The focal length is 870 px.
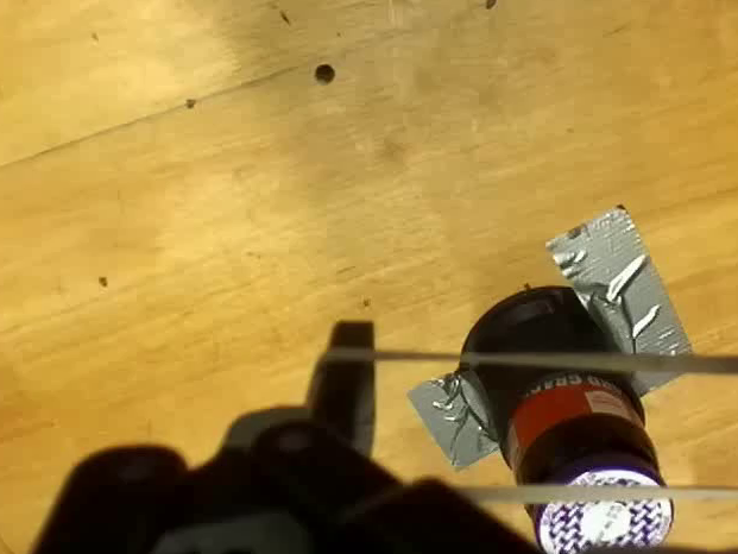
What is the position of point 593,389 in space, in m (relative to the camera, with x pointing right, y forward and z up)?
(0.113, 0.434, -0.057)

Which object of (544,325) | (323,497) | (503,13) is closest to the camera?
(323,497)

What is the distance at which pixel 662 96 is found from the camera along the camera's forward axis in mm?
445

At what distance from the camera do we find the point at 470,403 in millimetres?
537

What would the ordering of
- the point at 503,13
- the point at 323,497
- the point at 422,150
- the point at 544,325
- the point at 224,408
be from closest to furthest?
the point at 323,497 < the point at 503,13 < the point at 422,150 < the point at 544,325 < the point at 224,408

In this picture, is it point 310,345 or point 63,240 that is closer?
point 63,240

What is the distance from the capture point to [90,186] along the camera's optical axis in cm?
46.7

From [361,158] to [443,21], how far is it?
8.3cm

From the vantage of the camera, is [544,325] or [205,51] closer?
[205,51]

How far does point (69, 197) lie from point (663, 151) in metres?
0.32

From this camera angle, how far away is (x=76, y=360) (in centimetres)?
52.0

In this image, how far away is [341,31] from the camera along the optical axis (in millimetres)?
428

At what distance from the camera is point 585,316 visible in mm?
498

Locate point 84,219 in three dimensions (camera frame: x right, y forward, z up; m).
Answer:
(-0.149, 0.476, 0.031)

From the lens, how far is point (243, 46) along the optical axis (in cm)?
43.2

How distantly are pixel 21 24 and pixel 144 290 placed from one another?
152 millimetres

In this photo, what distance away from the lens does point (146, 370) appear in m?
0.52

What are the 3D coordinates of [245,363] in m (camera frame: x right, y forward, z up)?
(-0.071, 0.522, -0.050)

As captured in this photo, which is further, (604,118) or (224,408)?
(224,408)

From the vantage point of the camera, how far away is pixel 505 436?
463mm

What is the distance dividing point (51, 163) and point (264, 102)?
0.375ft

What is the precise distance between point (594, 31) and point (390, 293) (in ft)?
0.60

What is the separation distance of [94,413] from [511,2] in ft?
1.11
